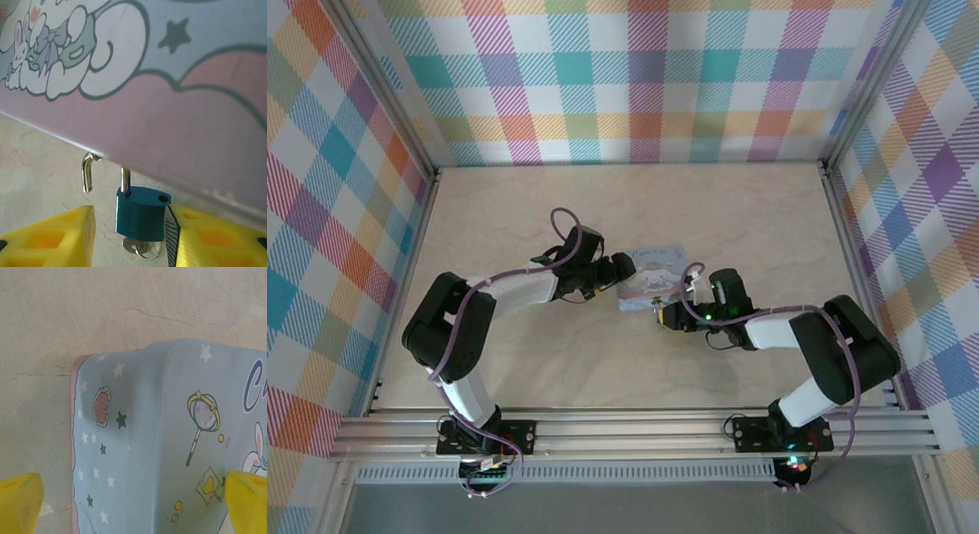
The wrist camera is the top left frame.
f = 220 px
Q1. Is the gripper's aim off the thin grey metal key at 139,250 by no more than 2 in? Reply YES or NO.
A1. YES

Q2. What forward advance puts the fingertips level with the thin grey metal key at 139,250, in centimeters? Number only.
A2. 0.9

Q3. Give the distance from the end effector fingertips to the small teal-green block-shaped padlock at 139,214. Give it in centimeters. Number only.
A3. 0.7

